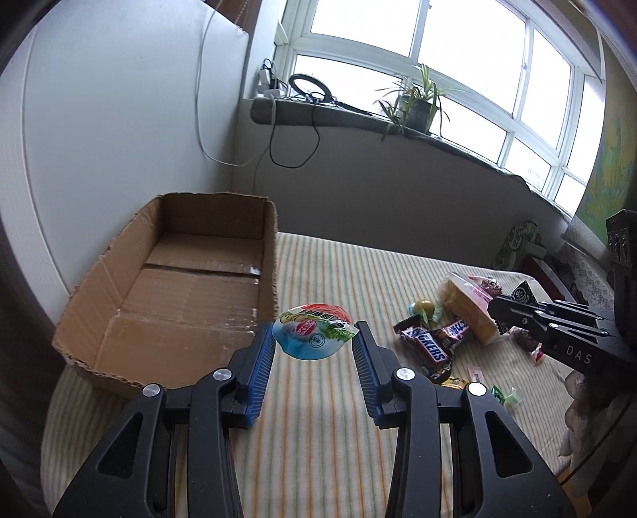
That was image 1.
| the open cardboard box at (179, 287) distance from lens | 9.4 inches |
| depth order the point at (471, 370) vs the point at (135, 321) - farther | the point at (471, 370) |
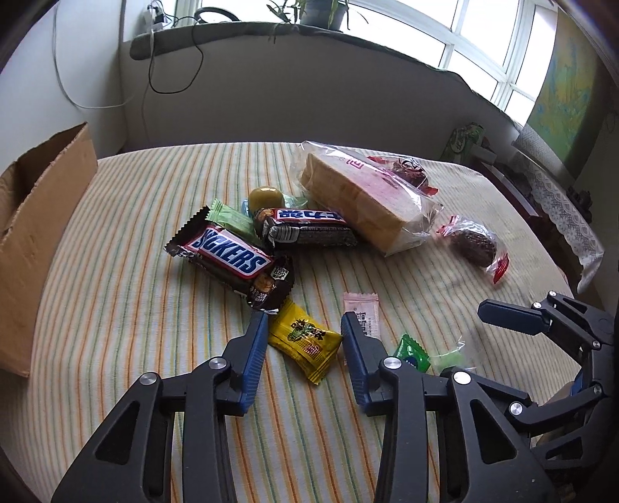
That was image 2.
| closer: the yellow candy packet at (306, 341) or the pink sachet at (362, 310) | the yellow candy packet |
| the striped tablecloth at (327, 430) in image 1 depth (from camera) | 6.2 inches |
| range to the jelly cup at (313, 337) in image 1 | 4.1 inches |
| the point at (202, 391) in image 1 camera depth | 2.6 inches |
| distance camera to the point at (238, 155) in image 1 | 25.5 inches |
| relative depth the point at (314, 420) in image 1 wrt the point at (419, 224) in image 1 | -24.1 inches |
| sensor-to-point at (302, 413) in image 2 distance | 3.8 inches |
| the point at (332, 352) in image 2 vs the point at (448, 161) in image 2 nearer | the point at (332, 352) in image 2 |
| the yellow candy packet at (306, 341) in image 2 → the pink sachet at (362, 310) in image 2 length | 1.7 inches |
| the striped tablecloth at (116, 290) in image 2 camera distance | 4.6 inches |
